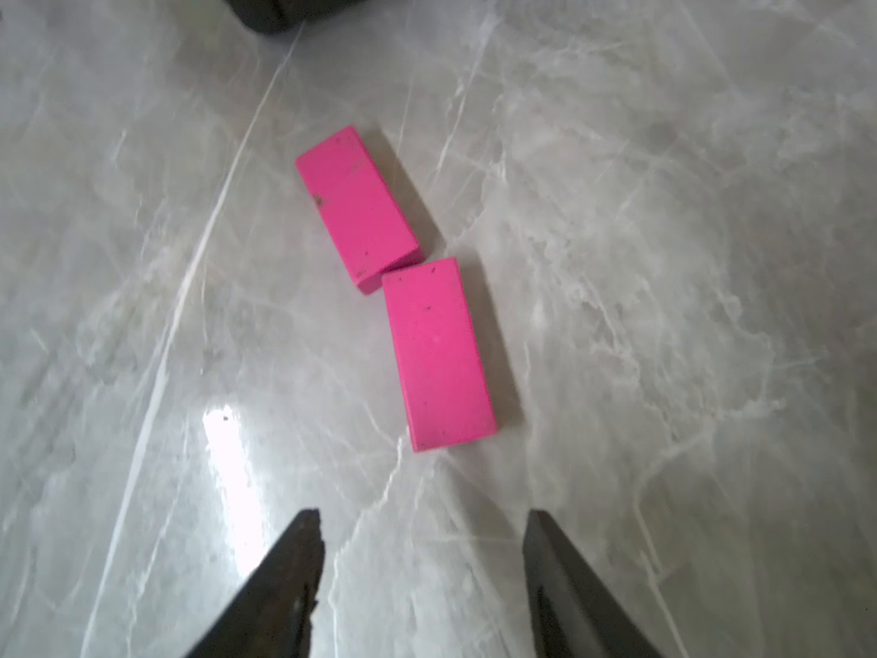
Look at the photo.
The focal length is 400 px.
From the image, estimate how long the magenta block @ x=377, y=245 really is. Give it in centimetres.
6.0 cm.

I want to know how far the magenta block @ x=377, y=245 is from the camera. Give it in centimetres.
15.1 cm.

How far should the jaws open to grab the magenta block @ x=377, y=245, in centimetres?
2.8 cm.

